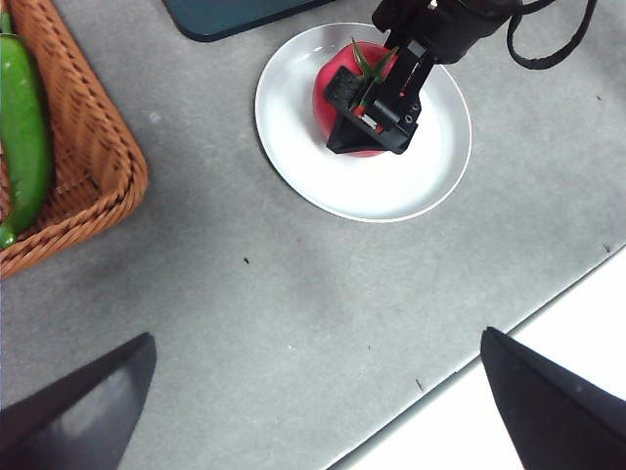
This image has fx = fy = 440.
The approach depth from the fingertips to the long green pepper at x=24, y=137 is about 195 mm.
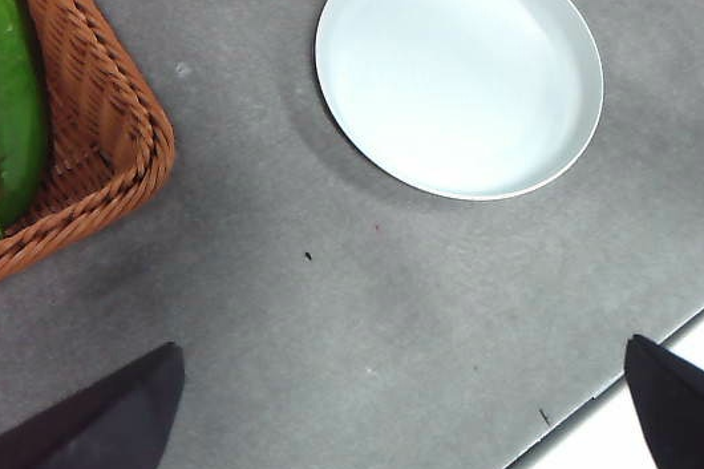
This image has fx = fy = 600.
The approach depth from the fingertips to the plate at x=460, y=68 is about 300 mm.
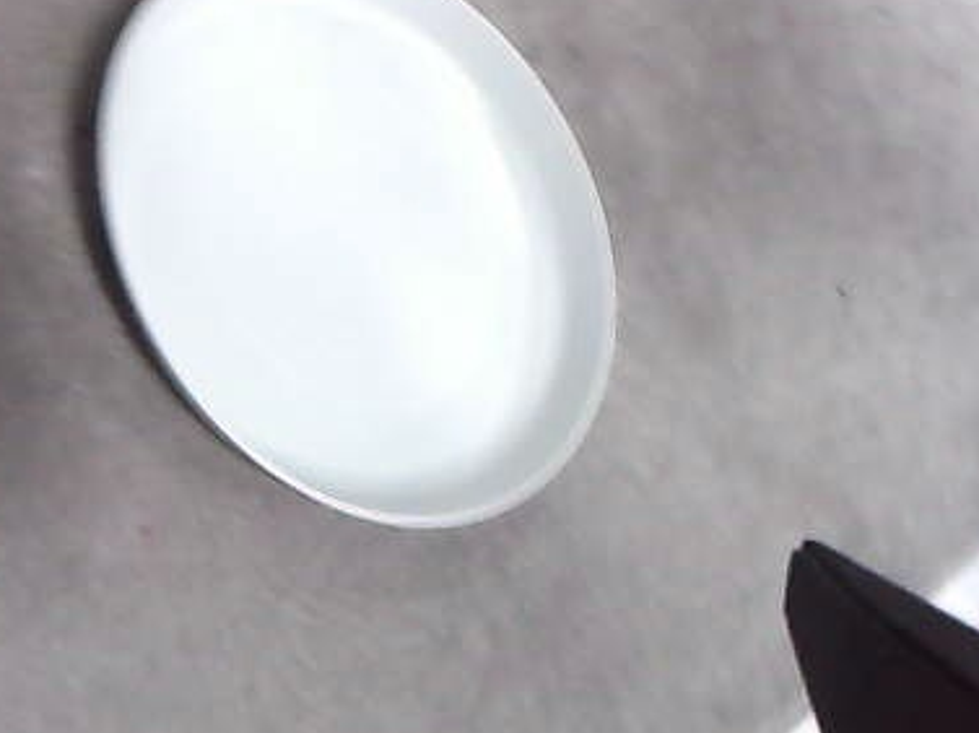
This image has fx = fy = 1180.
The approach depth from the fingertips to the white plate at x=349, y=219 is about 250 mm.
